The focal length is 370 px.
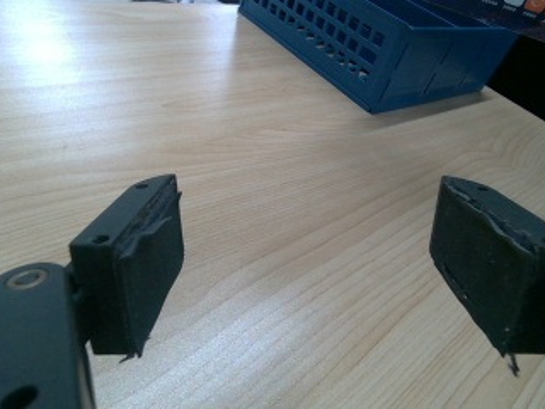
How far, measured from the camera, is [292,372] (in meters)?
0.171

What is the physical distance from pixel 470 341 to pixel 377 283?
6.0 centimetres

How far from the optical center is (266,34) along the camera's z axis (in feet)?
1.509

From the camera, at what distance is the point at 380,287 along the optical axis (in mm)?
218

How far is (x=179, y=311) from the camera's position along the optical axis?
0.179 metres

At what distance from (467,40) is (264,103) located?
0.236m

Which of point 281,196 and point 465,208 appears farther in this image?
point 281,196

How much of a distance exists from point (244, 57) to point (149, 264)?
0.359m

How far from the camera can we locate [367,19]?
34.7 centimetres

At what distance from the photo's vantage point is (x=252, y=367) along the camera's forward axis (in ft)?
0.552

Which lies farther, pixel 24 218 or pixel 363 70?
pixel 363 70

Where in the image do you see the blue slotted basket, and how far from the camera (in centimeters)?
(384,43), 33.9 centimeters

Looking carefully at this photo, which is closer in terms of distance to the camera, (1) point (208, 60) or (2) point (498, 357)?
(2) point (498, 357)

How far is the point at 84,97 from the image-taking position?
11.00 inches

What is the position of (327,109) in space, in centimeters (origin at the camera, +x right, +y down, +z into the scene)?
(5.4, -9.3, 36.0)

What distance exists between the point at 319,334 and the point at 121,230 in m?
0.140

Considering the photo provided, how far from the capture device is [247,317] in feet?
0.608

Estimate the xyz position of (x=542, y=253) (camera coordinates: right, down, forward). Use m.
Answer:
(0.051, 0.009, 0.068)
